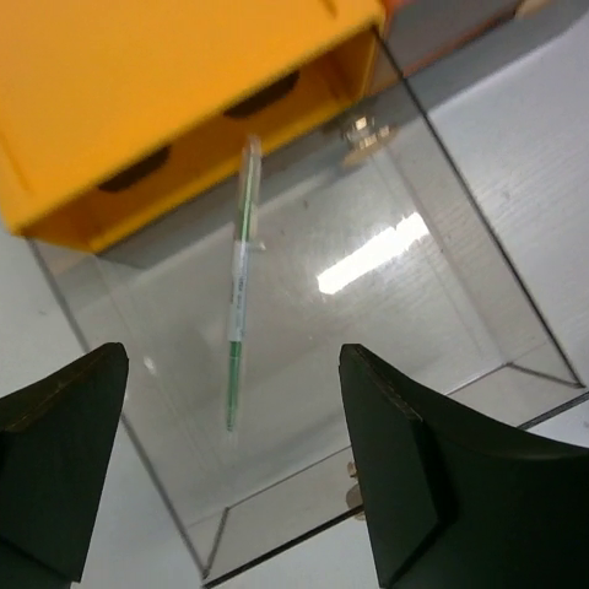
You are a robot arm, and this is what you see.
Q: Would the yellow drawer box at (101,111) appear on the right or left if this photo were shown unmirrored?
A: Left
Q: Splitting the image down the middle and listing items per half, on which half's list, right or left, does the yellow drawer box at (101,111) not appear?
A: Right
